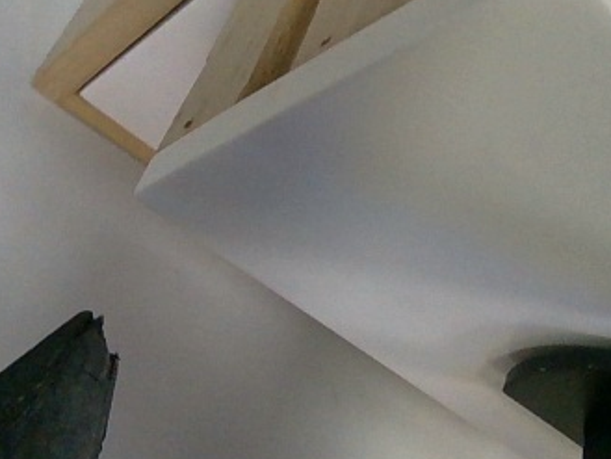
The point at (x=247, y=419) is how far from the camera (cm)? Around 26 centimeters
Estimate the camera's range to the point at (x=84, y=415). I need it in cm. Around 9 centimeters
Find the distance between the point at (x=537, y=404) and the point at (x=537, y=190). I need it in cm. Around 5 centimeters
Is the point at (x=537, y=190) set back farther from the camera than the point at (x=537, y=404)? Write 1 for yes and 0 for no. 0
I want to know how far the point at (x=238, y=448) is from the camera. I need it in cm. Around 25 centimeters
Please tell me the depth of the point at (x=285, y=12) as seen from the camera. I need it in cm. Around 12 centimeters
